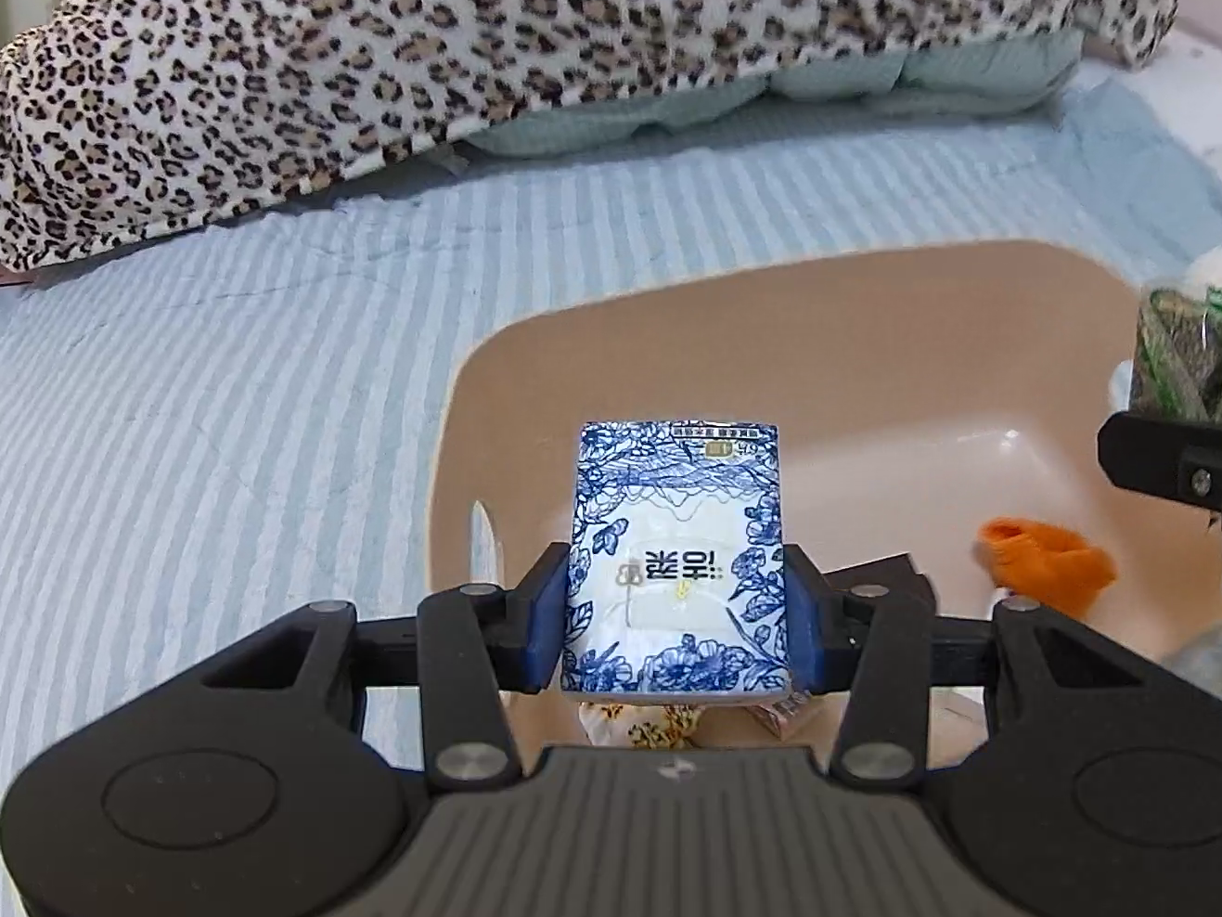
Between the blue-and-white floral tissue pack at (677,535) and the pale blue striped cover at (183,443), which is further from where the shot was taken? pale blue striped cover
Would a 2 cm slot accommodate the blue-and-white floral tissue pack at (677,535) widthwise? no
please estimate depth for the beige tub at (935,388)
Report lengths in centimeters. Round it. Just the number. 34
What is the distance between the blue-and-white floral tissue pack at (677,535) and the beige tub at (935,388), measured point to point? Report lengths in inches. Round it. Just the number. 10
